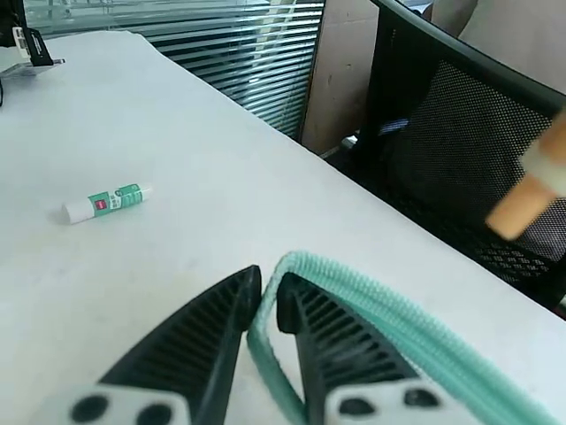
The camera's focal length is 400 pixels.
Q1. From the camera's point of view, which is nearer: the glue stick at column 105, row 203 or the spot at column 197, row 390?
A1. The spot at column 197, row 390.

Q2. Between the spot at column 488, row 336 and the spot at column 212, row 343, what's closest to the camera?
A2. The spot at column 212, row 343.

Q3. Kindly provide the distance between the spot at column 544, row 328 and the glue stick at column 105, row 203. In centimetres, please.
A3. About 36.6 centimetres.

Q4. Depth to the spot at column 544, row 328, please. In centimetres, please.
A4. About 33.4 centimetres.

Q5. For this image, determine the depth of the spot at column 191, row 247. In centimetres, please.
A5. About 29.5 centimetres.

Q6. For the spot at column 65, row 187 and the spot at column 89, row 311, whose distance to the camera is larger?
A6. The spot at column 65, row 187.

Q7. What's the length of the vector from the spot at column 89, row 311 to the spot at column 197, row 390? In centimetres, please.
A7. About 20.7 centimetres.

